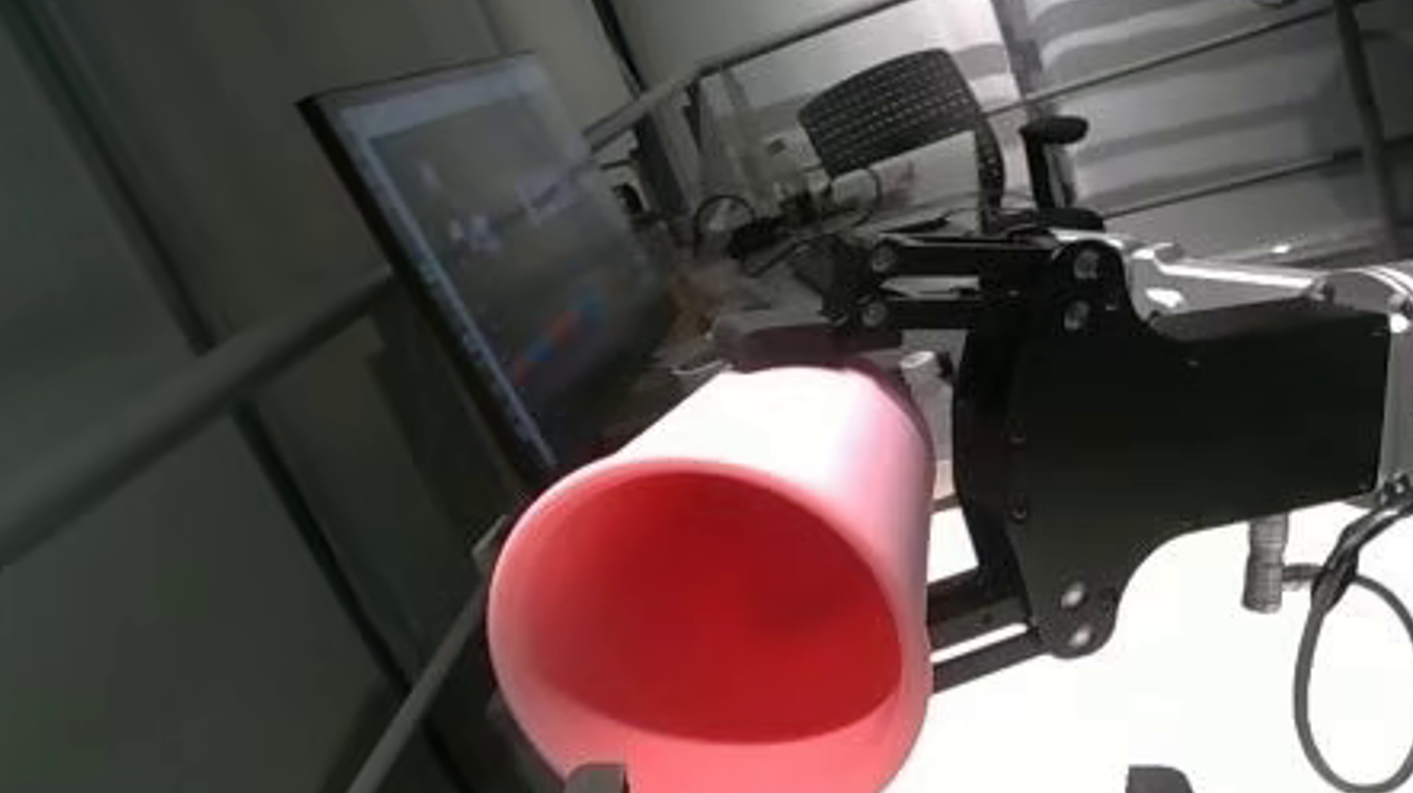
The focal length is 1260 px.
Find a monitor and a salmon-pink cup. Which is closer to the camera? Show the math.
Monitor: at (471, 174), depth ≈ 116.9 cm
Salmon-pink cup: at (711, 593), depth ≈ 24.1 cm
Depths: 24.1 < 116.9
Closer to the camera: salmon-pink cup
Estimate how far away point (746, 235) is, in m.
2.281
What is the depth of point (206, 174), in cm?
141.2
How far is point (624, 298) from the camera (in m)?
1.445
